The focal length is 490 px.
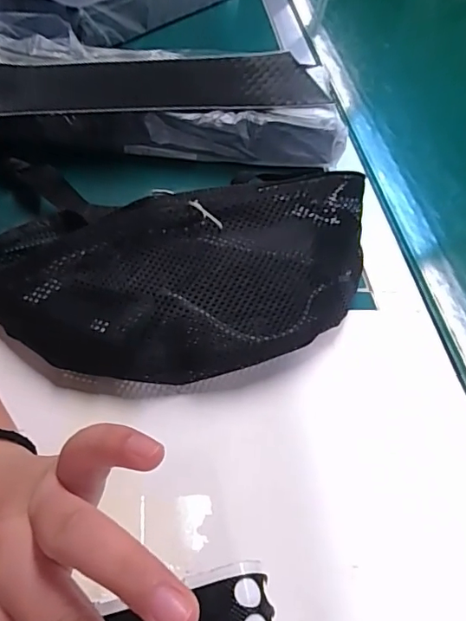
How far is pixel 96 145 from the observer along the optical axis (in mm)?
470

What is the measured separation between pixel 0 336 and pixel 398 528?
27.5 cm

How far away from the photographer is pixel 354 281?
38.3 centimetres

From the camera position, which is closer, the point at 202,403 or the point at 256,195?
the point at 202,403

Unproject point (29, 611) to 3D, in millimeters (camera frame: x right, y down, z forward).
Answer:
(-60, 88, 133)

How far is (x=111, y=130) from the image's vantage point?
1.503ft

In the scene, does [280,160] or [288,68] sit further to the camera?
[288,68]

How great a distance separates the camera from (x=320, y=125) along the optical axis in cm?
47.9

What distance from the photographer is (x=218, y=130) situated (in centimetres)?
46.7

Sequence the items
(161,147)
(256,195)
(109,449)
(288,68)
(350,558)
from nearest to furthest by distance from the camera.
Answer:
(109,449) → (350,558) → (256,195) → (161,147) → (288,68)

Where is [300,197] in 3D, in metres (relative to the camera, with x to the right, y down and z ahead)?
(0.045, -0.078, 0.356)

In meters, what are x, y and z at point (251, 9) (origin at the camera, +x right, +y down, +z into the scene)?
(0.025, -0.480, 0.841)

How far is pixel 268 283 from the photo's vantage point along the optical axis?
33.4 cm

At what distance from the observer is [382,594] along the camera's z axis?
0.252 m

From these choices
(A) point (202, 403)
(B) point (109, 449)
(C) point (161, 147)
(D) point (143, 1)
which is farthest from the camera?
(D) point (143, 1)

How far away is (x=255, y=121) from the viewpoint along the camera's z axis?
0.468 m

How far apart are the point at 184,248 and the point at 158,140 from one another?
188mm

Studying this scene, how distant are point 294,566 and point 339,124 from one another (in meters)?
0.381

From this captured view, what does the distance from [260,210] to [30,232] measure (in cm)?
16.9

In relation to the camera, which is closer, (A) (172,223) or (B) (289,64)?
(A) (172,223)

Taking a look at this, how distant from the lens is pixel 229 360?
315 mm

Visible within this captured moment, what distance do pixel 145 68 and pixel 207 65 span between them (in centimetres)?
7.0
